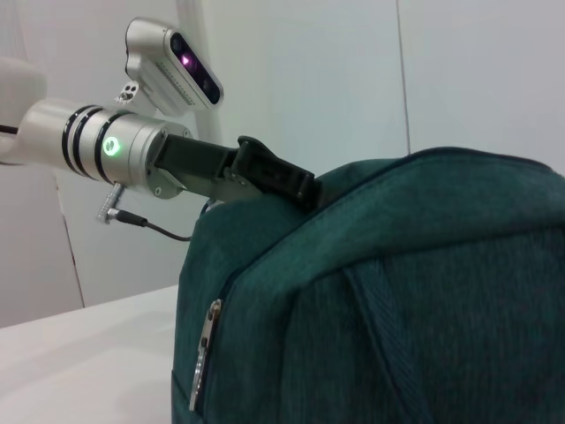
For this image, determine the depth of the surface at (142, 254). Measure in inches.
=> 57.9 inches
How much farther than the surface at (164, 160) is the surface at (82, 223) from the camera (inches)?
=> 40.0 inches
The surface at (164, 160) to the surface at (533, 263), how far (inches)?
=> 10.8 inches
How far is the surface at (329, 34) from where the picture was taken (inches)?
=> 30.8 inches
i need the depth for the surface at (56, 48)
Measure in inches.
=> 53.0 inches
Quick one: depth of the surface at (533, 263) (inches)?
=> 9.0 inches
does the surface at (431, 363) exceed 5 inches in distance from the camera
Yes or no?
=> yes
